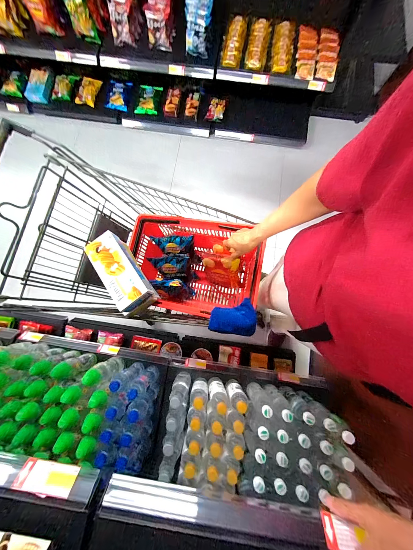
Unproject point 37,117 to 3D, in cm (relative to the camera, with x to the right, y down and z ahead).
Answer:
(-116.0, -108.6, 141.6)

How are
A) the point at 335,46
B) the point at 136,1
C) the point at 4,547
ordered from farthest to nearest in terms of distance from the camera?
the point at 335,46
the point at 136,1
the point at 4,547

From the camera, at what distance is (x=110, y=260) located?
584 millimetres

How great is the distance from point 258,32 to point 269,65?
18.1 centimetres

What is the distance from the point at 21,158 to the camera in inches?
24.08

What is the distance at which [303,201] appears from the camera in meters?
0.427

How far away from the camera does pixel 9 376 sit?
702 mm

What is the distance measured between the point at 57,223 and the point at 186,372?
73.1cm

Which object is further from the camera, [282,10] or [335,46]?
[282,10]

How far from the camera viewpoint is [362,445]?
0.720 metres

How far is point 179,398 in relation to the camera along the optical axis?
67.6cm

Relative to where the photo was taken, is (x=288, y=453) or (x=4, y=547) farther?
(x=288, y=453)

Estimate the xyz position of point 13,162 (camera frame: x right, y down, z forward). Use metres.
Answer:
(-0.571, -0.334, 0.609)

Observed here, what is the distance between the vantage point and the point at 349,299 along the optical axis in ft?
0.918

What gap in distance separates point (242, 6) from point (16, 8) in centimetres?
126.3

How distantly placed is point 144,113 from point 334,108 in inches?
55.35

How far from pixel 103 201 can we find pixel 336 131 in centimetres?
186.5

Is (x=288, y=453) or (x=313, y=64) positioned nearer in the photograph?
(x=288, y=453)

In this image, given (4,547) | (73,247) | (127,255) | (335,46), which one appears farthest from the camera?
(335,46)

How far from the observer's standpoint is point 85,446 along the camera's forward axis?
660 mm

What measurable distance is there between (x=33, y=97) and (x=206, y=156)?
1143 millimetres

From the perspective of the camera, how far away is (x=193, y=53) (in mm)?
1111

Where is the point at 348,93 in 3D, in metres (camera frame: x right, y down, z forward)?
(1.055, -1.342, 1.524)
